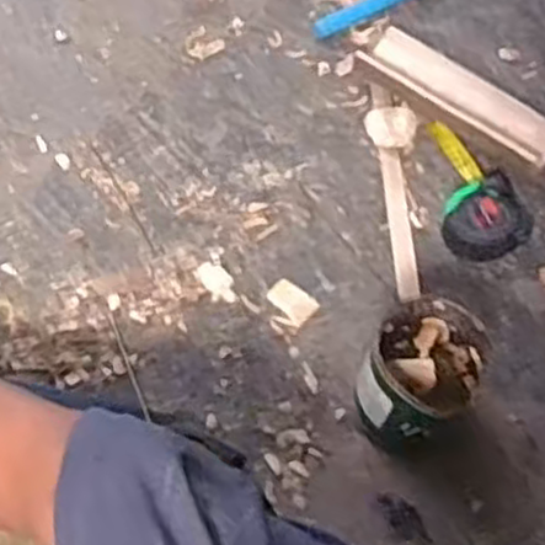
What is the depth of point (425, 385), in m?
0.792
